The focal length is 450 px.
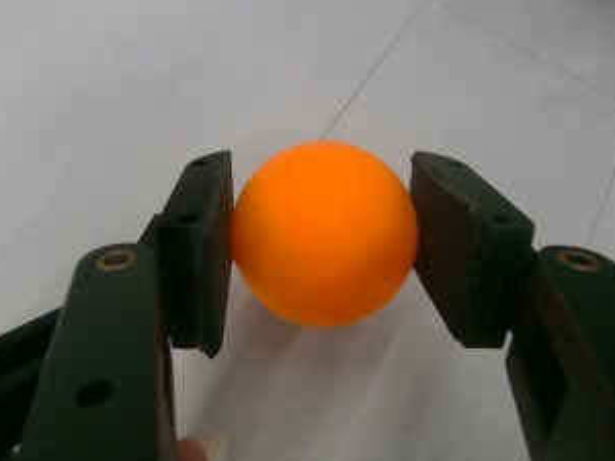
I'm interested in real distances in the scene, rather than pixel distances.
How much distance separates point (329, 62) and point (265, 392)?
116 millimetres

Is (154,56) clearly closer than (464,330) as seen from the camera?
No

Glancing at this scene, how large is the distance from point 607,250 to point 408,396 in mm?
84

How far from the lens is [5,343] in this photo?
0.068m

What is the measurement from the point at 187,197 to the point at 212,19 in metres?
0.106

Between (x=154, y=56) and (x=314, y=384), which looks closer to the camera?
(x=314, y=384)

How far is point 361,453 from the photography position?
0.377ft

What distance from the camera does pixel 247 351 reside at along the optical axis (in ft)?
0.396

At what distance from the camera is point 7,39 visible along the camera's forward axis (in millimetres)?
150

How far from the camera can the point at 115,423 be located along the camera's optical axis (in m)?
0.047

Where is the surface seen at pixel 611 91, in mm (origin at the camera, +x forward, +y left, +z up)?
(175, -119, 54)

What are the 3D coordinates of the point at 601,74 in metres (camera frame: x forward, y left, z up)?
(0.178, -0.117, 0.062)

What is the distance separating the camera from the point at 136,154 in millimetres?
139

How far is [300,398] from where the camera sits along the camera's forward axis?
0.118 metres

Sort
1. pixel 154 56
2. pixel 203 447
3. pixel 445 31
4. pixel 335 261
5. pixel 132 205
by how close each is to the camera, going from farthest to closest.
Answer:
pixel 445 31, pixel 154 56, pixel 132 205, pixel 203 447, pixel 335 261

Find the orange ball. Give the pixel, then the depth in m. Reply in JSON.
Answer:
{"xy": [324, 230], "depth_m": 0.080}

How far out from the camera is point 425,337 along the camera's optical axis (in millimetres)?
129

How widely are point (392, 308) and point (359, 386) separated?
0.024m
